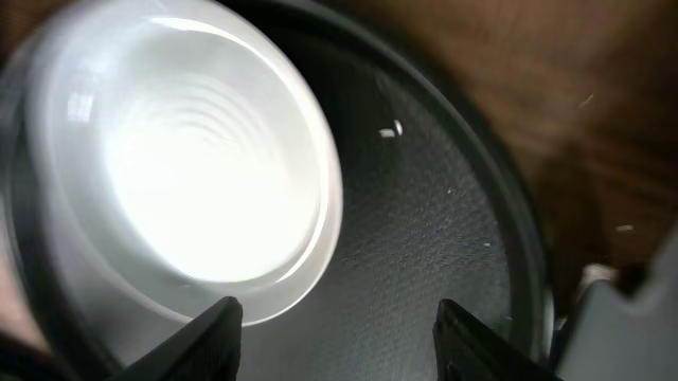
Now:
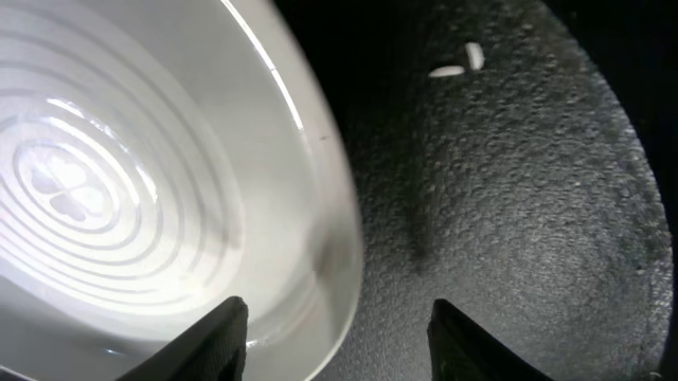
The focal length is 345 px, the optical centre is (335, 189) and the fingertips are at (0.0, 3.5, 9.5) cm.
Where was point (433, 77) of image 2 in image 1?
[381, 134]
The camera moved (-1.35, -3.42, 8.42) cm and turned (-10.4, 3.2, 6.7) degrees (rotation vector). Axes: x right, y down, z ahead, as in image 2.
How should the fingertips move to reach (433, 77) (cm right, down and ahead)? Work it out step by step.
Match in image 1: (381, 134)
Lens distortion: small
Without the rotation = (381, 134) rotated by (10.4, -3.2, -6.7) degrees = (352, 64)
Disparity in x = 352 - 433 = -81 px
Pixels from centre = 352 - 335 = 17 px
Depth = (focal length × move right - pixels from centre × move ahead) / disparity = (345 × (-1.35) - 17 × 8.42) / (-81) = (-465.75 - 143.14) / (-81) = -608.89 / (-81) = 7.5 cm
Right of the camera = (x - centre x) × depth / focal length = (433 - 335) × 7.5 / 345 = 2.1 cm
Down from the camera = (y - centre y) × depth / focal length = (77 - 189) × 7.5 / 345 = -2.4 cm
From the fingertips = (right, down, depth) - fingertips = (2.1, -2.4, 7.5) - (0.0, 3.5, 9.5) = (2.1, -5.9, -2.0) cm
If I closed now, would that point be between the fingertips? no
